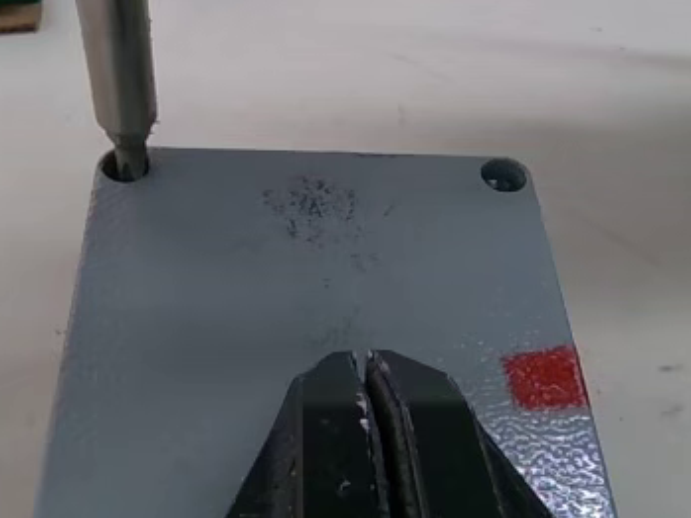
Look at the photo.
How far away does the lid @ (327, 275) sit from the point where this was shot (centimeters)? 11.7cm from the camera.
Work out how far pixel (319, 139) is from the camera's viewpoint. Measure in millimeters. It's roughly 211mm from the lens.
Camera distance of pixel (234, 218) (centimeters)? Roughly 12.1cm from the viewpoint.
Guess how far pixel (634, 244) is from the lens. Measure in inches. Depth: 7.9in.
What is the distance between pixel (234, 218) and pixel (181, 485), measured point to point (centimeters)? It comes to 4.4cm.
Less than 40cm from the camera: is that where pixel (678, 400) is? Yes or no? yes
